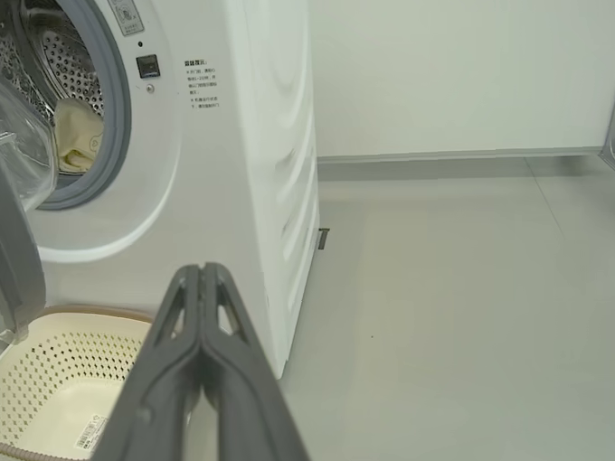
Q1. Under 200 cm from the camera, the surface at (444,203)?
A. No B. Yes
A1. B

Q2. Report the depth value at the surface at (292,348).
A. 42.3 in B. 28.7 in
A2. B

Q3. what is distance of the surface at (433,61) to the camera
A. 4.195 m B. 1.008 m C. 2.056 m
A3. B

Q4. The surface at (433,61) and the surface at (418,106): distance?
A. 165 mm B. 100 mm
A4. B

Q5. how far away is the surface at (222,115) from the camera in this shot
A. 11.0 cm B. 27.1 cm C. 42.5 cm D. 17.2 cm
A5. C

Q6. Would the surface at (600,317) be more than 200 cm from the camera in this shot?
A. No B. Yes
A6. A

